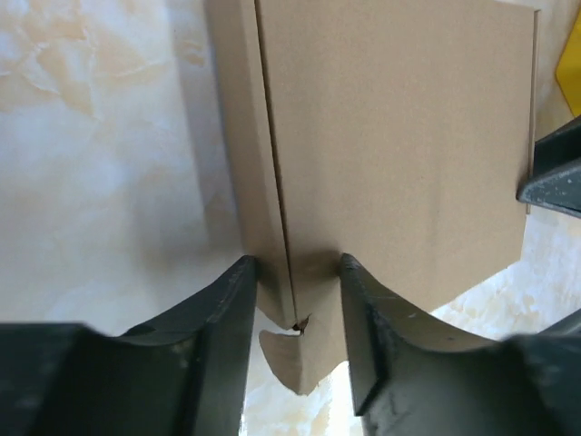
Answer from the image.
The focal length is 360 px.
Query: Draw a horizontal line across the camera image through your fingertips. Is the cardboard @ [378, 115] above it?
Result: yes
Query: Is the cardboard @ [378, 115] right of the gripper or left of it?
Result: right
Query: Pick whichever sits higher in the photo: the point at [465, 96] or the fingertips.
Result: the point at [465, 96]
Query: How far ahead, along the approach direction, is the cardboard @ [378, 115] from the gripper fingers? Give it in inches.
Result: 1.9
